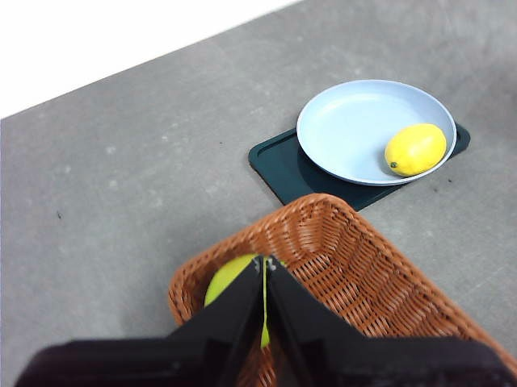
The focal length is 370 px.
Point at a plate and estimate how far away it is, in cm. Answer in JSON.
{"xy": [347, 124], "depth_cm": 54.2}
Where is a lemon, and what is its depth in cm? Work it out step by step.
Position in the image: (415, 149)
Endpoints: (387, 163), (444, 134)
Size in the image = √((444 − 387)² + (163 − 134)²) = 64 px
Real size ≈ 7.2 cm
Depth = focal length × real size ÷ size in the image = 370 × 7.2 ÷ 64 = 41.6 cm
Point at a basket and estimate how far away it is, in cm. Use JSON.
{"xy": [331, 249], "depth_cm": 39.9}
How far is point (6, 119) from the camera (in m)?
0.642
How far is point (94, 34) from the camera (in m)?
0.624
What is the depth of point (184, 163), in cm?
53.4
